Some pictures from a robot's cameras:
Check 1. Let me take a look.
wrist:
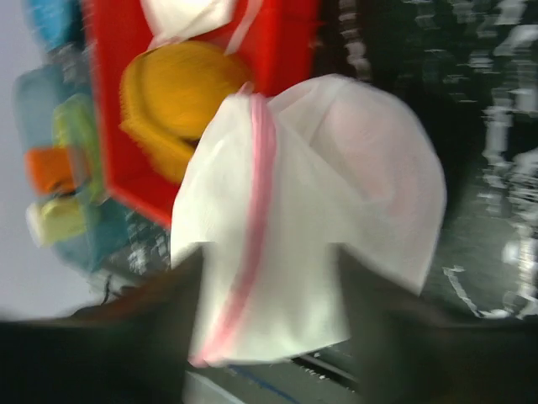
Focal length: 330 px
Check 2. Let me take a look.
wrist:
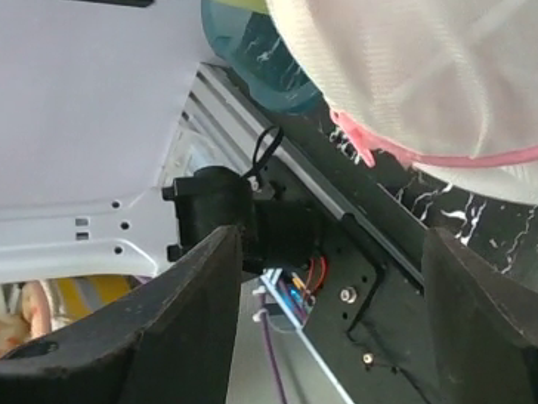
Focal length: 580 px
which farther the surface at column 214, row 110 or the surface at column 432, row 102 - The surface at column 214, row 110
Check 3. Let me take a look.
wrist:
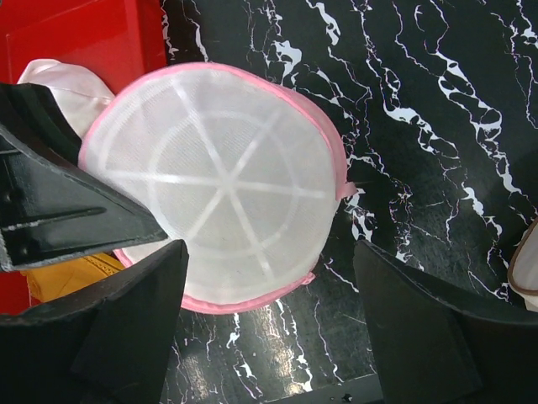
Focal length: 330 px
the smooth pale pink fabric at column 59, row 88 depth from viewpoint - 39.2 cm
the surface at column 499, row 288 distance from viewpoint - 30.5 cm
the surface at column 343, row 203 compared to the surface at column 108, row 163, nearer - The surface at column 108, row 163
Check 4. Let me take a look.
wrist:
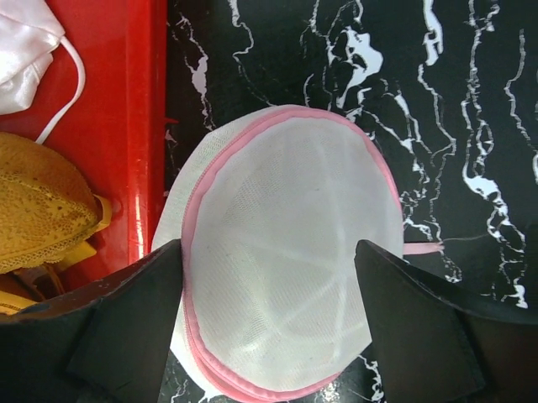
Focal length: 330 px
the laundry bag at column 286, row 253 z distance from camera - 16.5 cm
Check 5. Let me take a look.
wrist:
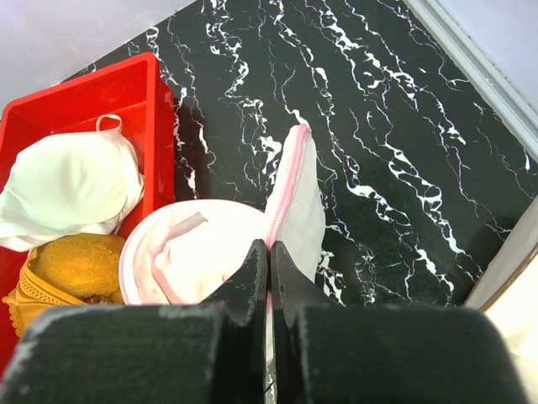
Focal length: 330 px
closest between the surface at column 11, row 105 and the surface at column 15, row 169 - The surface at column 15, row 169
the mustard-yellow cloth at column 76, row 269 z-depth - 39.4 cm
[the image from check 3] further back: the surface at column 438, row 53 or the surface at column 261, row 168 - The surface at column 438, row 53
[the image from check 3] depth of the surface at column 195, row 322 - 39.1 cm
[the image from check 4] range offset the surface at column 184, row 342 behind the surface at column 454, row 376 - 8.3 cm
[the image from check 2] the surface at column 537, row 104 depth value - 15.8 cm
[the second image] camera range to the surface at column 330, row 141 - 54.5 cm
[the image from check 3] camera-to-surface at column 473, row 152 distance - 31.3 cm
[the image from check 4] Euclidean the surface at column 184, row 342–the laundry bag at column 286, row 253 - 6.4 cm
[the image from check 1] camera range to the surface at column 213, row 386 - 56.2 cm
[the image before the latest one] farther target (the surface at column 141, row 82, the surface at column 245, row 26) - The surface at column 245, row 26
